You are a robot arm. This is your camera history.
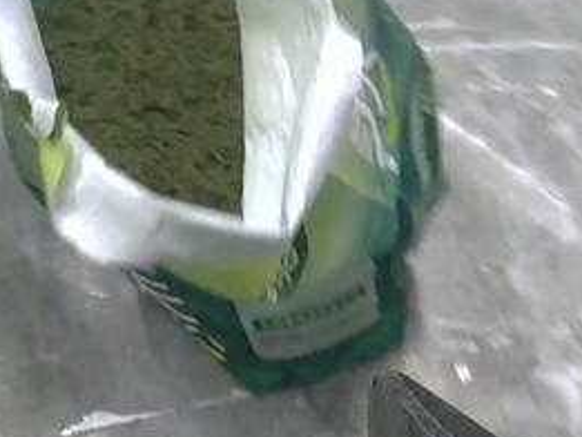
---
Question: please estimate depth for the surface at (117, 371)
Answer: 0.342 m

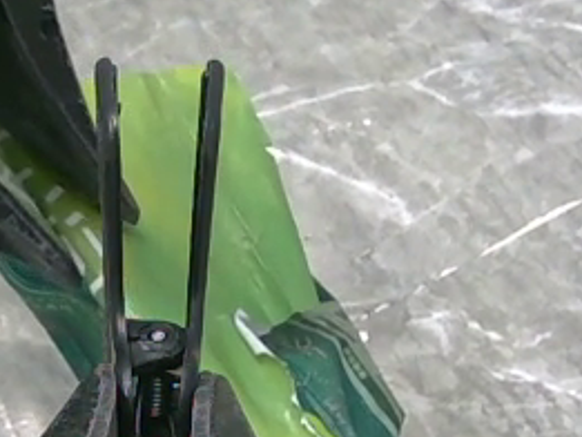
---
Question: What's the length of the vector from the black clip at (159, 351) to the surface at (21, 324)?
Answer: 0.360 m

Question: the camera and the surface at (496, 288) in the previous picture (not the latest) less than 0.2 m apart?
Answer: no

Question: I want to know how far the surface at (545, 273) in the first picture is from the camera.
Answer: 0.348 m

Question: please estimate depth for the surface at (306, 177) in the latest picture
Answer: 0.505 m

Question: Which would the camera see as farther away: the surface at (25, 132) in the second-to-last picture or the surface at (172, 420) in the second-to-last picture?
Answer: the surface at (172, 420) in the second-to-last picture

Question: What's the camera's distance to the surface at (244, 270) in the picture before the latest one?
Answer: 0.147 m

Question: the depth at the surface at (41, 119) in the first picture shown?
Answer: 0.135 m

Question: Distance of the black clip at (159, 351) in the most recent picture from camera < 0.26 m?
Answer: yes

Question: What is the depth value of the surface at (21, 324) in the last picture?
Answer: 0.478 m

